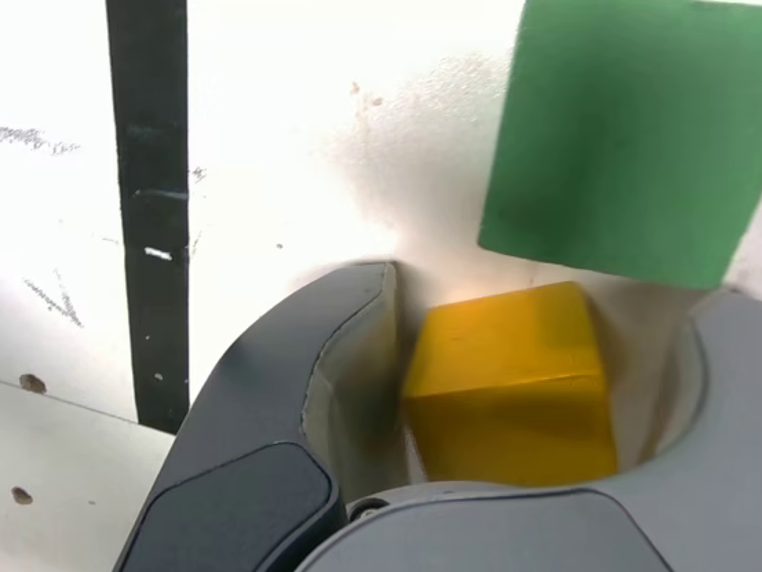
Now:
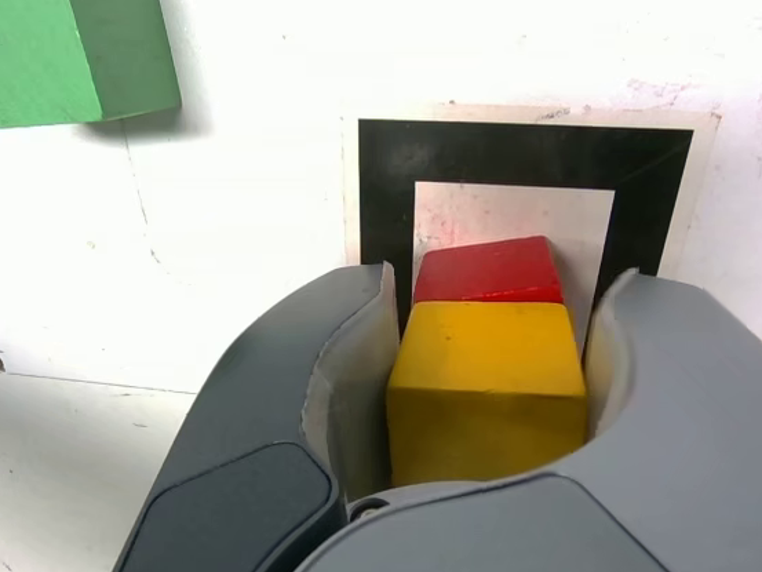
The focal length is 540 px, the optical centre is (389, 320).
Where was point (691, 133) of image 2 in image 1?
out of view
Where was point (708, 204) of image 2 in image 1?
out of view
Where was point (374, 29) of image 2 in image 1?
out of view
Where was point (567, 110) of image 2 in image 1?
out of view
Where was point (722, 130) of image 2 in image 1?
out of view
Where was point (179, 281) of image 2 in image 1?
hidden
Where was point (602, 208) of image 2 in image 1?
out of view
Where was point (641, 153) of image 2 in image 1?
out of view
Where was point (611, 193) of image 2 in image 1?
out of view
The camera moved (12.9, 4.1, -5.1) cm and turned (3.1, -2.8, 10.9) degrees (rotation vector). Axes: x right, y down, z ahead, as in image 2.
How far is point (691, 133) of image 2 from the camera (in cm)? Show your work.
Same point in image 1: out of view, so can't triangulate
Estimated depth ≈ 15.3 cm
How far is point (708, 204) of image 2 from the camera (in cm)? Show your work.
Same point in image 1: out of view, so can't triangulate
Estimated depth ≈ 16.2 cm
